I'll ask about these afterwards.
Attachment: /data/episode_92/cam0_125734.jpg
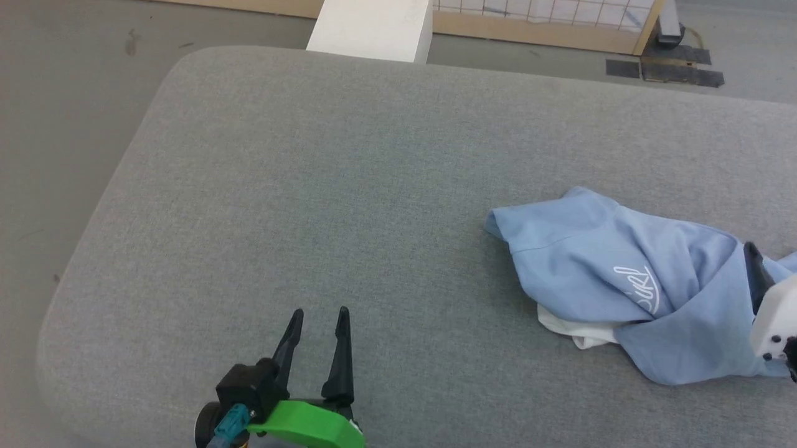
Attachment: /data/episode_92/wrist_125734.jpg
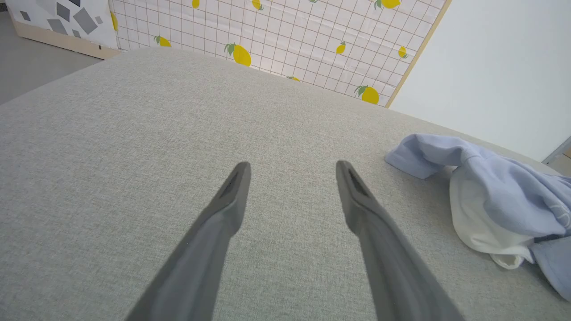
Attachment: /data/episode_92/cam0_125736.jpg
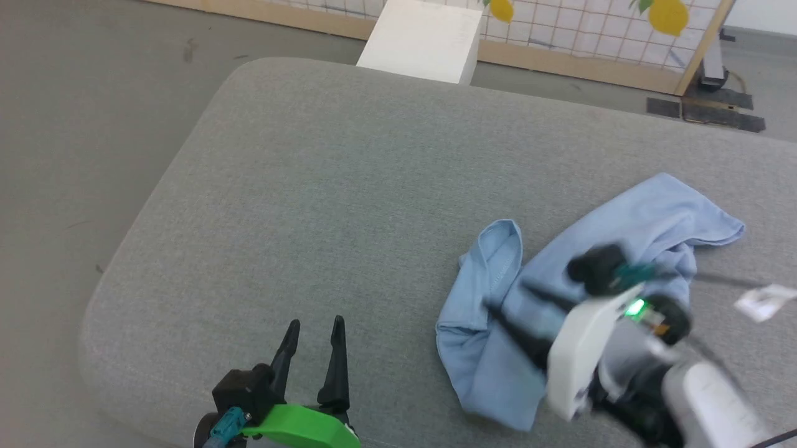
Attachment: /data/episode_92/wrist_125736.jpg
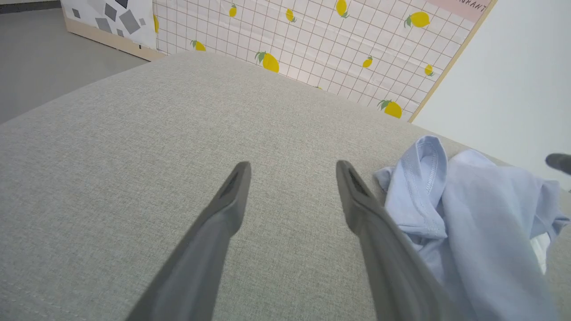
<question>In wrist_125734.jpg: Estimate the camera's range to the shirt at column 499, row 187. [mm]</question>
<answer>It's 188mm away.</answer>
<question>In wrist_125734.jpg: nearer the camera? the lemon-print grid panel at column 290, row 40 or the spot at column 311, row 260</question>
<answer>The spot at column 311, row 260 is closest.</answer>
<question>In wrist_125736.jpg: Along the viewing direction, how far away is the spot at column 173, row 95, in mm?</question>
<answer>About 302mm.</answer>
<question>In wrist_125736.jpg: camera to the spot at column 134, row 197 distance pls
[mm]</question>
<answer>About 184mm.</answer>
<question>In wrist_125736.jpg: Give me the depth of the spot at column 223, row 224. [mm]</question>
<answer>About 78mm from the camera.</answer>
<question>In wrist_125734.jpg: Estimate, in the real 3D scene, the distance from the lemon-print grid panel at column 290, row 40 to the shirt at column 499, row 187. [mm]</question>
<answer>I get 840mm.</answer>
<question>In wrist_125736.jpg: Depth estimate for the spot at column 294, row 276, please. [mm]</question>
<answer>Its depth is about 173mm.</answer>
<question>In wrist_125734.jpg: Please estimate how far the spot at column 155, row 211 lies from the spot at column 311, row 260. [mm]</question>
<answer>Around 131mm, point to point.</answer>
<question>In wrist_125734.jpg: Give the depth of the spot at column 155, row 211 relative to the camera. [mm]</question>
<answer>Around 173mm.</answer>
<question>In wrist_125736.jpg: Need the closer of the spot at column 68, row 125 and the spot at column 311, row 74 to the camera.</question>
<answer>Should be the spot at column 68, row 125.</answer>
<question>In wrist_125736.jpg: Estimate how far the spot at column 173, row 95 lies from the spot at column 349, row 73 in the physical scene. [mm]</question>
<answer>Estimated: 787mm.</answer>
